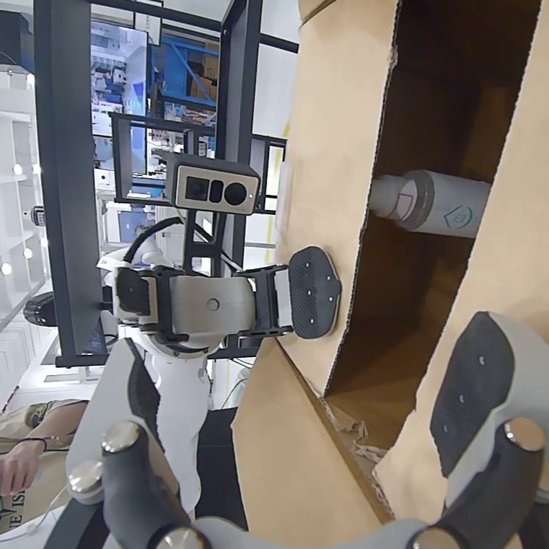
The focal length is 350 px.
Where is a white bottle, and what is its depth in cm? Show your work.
Pixel: (424, 200)
Opposite edges: (421, 231), (434, 171)
Apparent span = sqrt((434 - 421)**2 + (231 - 171)**2) = 61 px
True span ~ 3.7 cm
Distance from the camera = focal length * true span / apparent span = 350 * 3.7 / 61 = 21.2 cm
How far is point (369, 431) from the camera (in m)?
0.203
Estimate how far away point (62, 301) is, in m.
0.647
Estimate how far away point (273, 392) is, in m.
0.283
